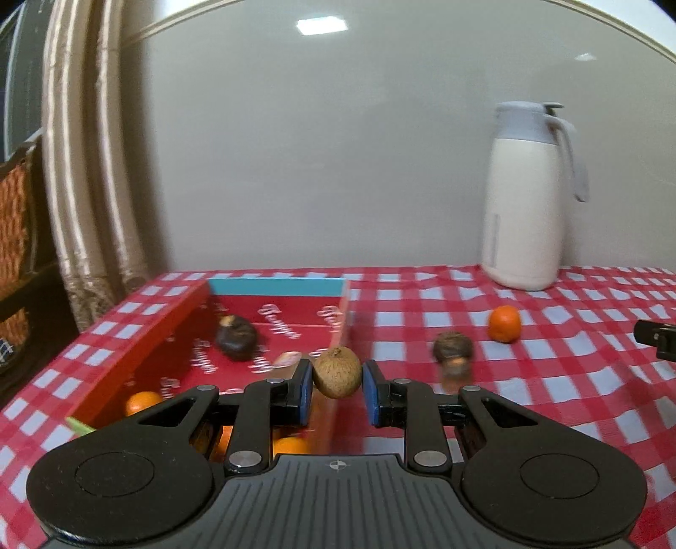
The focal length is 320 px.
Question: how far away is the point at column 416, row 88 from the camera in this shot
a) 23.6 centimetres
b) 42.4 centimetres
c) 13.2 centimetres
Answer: b

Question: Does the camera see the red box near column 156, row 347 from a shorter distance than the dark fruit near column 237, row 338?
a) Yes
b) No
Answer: a

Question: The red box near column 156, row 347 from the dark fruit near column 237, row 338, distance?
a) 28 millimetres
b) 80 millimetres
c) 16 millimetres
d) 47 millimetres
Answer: b

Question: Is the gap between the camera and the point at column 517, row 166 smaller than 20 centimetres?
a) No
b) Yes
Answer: a

